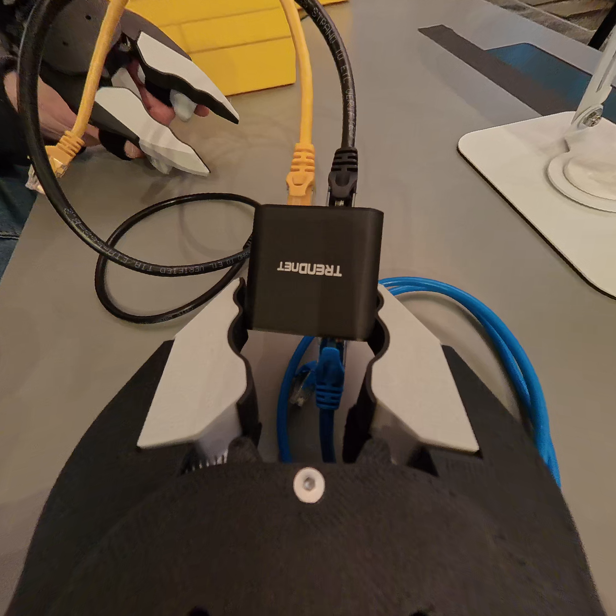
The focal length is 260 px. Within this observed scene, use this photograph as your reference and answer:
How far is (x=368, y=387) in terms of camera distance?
0.242 feet

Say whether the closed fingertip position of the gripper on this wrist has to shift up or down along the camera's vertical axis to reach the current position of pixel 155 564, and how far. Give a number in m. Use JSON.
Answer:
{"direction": "down", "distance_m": 0.055}

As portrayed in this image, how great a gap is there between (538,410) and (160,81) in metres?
0.377

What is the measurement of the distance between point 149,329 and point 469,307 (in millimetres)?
226

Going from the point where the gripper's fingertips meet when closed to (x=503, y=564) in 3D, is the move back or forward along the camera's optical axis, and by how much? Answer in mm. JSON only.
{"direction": "back", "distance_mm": 112}

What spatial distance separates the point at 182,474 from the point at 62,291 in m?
0.245

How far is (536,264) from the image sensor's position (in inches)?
7.87

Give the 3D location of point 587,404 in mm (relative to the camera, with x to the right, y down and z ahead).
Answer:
(162, 56, 150)

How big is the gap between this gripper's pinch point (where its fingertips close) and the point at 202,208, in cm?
17.0

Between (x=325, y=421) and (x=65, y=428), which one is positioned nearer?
(x=325, y=421)

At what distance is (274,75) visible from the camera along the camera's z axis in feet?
1.181

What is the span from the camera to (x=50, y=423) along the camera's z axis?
16.3 cm

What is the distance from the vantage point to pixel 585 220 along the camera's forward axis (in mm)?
213

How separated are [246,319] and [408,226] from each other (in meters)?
0.185

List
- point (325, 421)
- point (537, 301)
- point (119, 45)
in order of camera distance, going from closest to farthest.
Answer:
point (325, 421), point (537, 301), point (119, 45)

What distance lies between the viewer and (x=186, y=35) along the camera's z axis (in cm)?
30.3

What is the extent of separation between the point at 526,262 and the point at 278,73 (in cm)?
39.3

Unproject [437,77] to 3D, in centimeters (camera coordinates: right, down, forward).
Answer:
(18.2, -32.4, 36.3)

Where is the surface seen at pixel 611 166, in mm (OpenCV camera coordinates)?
(273, -127, 233)

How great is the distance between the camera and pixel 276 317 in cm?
9.9

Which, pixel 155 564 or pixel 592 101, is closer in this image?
pixel 155 564

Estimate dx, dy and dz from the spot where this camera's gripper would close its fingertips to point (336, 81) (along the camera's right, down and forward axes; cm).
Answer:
(4.1, -31.6, 22.5)

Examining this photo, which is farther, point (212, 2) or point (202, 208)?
point (212, 2)

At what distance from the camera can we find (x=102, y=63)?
5.70 inches

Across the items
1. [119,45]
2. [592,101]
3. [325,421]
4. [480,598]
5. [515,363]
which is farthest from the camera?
[592,101]

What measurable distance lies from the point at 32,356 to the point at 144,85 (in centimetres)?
26.1

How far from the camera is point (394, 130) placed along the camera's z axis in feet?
0.999
